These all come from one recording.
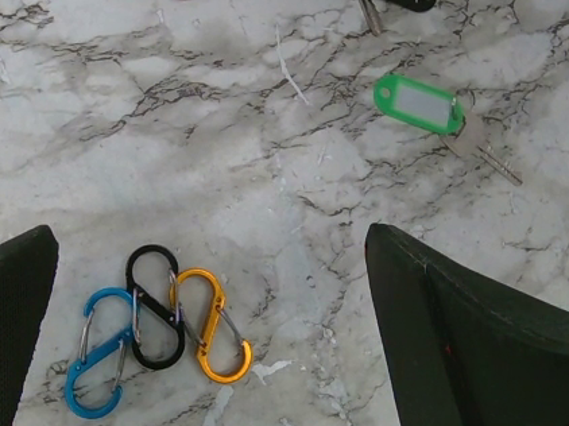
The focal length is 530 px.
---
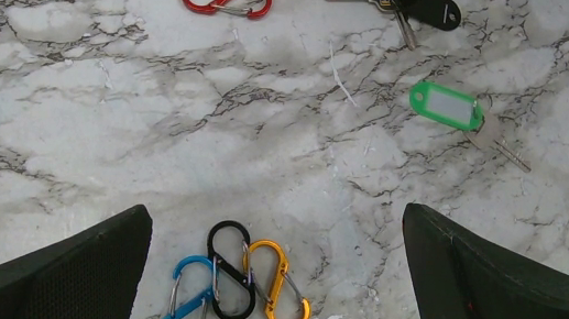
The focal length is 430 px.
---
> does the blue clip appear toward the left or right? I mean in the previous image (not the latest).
Left
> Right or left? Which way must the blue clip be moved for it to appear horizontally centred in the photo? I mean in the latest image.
Right
